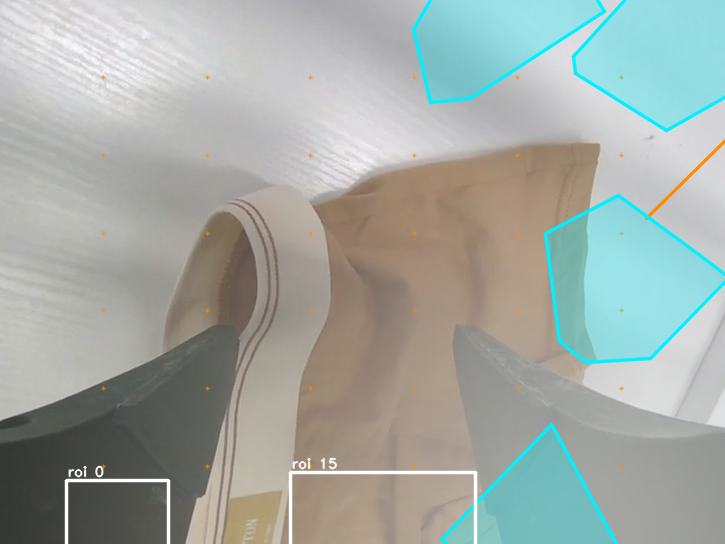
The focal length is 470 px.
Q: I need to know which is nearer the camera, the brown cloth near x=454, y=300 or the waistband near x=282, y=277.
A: The waistband
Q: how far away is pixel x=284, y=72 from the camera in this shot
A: 165 mm
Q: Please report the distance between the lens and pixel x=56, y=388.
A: 166 mm
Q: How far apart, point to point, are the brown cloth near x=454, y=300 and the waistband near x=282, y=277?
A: 94 mm
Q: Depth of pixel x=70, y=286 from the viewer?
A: 159 mm
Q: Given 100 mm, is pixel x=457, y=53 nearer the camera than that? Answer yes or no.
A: No
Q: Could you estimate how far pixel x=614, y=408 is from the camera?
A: 80 mm
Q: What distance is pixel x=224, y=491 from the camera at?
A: 200 mm
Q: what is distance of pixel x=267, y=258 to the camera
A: 146 mm
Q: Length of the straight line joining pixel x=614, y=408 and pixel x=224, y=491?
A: 175 mm
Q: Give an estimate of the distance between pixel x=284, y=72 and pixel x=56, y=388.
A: 141 mm
